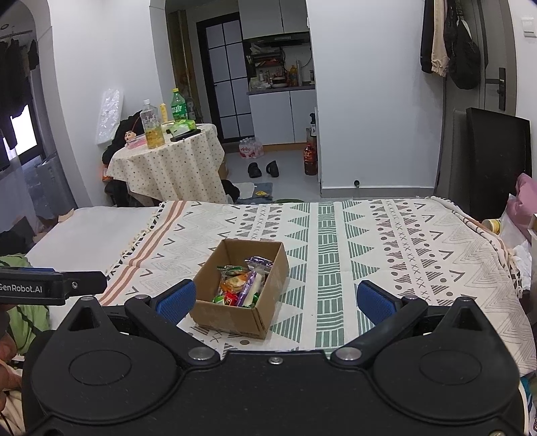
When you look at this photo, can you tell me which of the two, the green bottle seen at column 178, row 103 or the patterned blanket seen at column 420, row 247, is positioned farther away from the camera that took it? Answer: Probably the green bottle.
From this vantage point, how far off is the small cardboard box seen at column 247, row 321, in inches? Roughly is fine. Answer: It's 16 in away.
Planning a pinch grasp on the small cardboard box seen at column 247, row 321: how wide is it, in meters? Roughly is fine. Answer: Somewhere near 0.17 m.
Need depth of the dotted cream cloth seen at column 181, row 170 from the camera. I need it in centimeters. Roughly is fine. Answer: 104 cm from the camera.
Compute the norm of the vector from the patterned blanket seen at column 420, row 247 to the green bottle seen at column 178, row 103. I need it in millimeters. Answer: Approximately 1203 mm.
